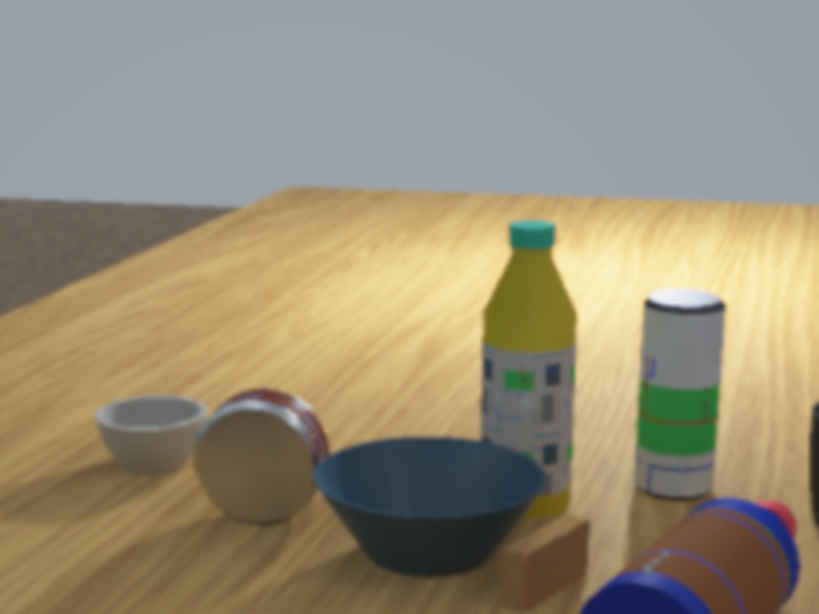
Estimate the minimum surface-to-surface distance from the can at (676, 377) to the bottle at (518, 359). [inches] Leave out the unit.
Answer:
1.9
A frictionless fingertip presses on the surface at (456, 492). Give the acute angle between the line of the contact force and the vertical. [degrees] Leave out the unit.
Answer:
57
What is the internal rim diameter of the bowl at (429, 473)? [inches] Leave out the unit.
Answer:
5.3
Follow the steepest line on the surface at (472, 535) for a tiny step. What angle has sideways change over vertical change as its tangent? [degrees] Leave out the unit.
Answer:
32
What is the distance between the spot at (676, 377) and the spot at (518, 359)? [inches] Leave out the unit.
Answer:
4.3
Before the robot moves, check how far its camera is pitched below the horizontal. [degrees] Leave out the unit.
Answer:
14
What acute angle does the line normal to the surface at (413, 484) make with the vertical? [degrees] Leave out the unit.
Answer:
57
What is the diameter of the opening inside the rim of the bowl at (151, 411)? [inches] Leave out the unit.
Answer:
2.8
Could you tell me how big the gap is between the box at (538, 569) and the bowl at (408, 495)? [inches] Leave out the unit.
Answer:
0.6
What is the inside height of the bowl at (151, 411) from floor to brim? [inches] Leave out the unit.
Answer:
1.4
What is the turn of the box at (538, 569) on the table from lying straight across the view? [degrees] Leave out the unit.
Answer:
52
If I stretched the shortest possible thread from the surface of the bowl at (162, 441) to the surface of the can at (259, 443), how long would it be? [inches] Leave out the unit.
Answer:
2.1
